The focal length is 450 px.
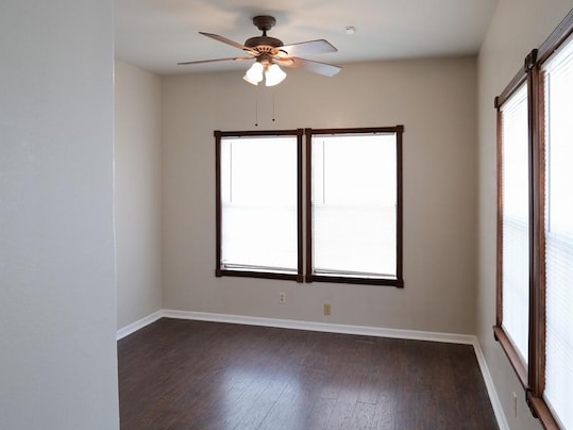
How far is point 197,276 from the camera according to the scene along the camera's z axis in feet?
17.2

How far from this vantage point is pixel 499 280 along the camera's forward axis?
2.99m

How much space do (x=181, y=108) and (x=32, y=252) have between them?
4.53m

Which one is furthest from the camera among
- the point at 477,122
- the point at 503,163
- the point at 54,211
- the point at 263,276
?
the point at 263,276

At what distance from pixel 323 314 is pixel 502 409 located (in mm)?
2237

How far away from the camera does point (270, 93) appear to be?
4.88 m

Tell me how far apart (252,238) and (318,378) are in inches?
74.8

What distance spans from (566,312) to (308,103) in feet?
11.6

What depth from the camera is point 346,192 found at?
4697mm

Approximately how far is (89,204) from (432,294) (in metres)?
4.00

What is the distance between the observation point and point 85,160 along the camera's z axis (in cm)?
108

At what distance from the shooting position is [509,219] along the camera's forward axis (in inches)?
107

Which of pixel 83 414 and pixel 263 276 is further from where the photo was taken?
pixel 263 276

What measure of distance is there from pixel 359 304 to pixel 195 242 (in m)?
1.99

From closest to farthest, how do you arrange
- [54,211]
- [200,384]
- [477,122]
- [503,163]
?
[54,211] < [503,163] < [200,384] < [477,122]

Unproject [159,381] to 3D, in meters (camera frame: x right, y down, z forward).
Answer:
(-0.98, 1.30, 3.56)

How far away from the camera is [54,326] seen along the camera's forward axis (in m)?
0.98

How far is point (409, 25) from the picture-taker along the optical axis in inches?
138

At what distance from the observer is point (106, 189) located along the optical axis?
1.15 m

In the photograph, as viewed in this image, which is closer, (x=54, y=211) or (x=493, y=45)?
(x=54, y=211)

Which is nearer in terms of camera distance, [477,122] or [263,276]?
[477,122]

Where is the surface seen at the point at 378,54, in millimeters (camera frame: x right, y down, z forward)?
(886, -1531, 4295)

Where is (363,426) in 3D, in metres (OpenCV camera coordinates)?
(0.49, 1.34, 2.88)
